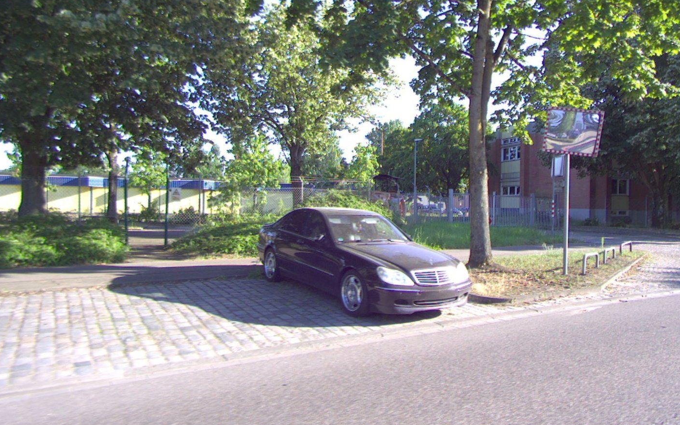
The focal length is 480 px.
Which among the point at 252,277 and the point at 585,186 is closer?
the point at 252,277

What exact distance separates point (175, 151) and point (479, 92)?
11.1m

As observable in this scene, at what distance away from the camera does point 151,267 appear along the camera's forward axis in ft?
32.2

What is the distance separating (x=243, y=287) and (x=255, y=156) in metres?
36.8

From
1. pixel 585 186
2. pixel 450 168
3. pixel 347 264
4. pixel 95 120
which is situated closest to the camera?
pixel 347 264

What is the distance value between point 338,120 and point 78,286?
13.1m

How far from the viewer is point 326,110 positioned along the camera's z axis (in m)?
15.9

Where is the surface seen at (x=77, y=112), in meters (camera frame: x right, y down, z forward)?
(-7.41, -2.72, 13.50)

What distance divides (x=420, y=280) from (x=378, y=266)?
1.96 ft

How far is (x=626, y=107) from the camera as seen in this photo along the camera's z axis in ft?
97.7

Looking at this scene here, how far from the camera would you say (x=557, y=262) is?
11646 millimetres

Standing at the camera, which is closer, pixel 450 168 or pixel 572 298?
pixel 572 298

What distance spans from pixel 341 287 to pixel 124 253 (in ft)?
22.3

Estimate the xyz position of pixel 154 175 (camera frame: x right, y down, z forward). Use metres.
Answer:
(-16.54, -3.15, 42.60)

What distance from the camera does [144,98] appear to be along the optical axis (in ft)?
51.9

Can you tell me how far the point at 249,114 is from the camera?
65.3 feet

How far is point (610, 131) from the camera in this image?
98.9 ft

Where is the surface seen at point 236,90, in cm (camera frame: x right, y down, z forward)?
(-328, -369, 1508)

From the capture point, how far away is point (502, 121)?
14.3 meters

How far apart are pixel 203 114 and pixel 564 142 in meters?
12.7

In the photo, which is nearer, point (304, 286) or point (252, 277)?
point (304, 286)

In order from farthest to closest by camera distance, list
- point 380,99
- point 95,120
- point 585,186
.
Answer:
point 585,186 > point 380,99 > point 95,120

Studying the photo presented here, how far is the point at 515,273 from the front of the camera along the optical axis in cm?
966
